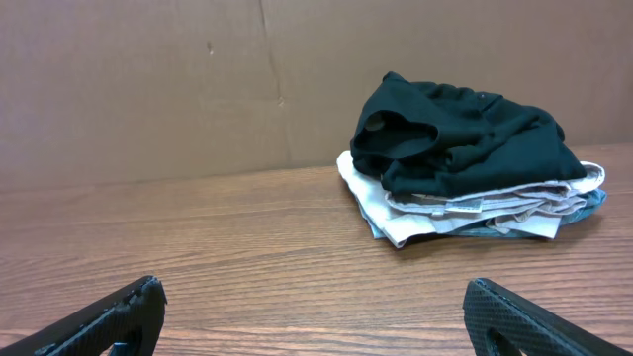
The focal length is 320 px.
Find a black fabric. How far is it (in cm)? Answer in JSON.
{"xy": [449, 141], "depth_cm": 33.9}
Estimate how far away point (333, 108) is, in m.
0.593
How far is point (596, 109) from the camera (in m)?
0.572
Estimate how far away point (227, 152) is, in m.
0.646
